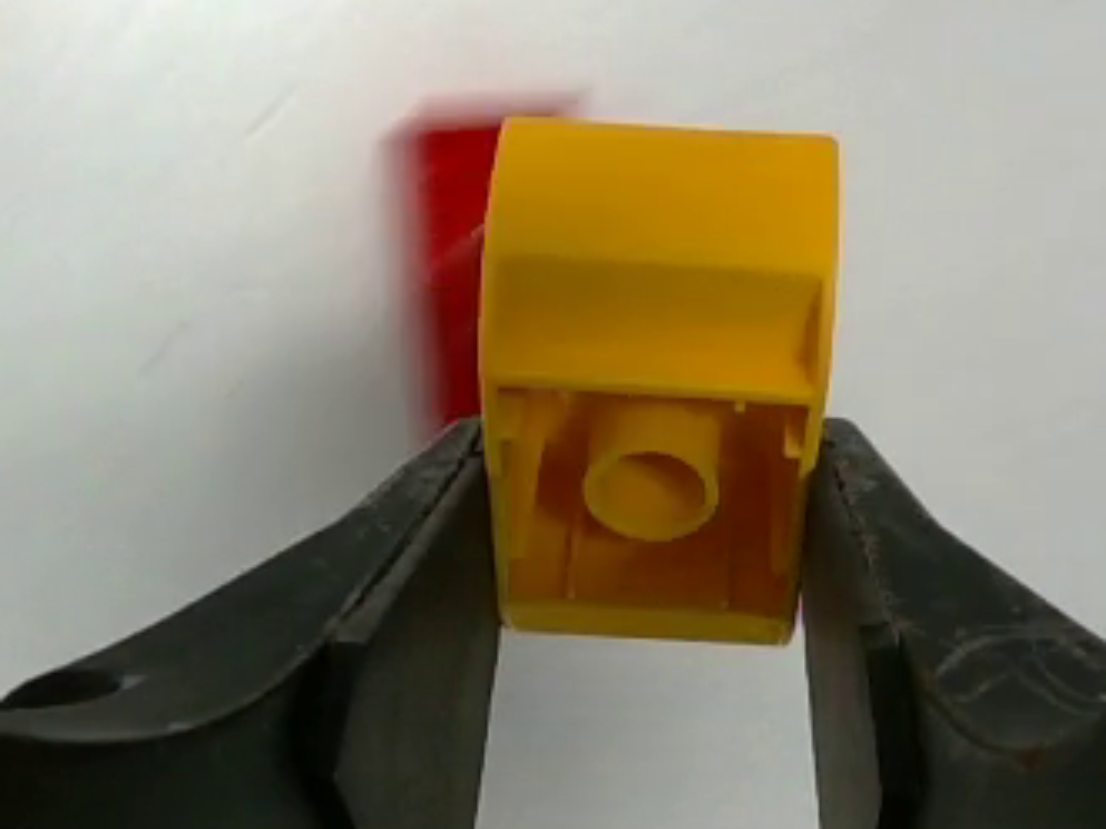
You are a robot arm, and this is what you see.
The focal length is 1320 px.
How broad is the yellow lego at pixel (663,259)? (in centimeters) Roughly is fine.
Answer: I'd say 3 centimeters.
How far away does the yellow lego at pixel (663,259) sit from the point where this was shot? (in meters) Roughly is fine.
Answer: About 0.12 meters from the camera.
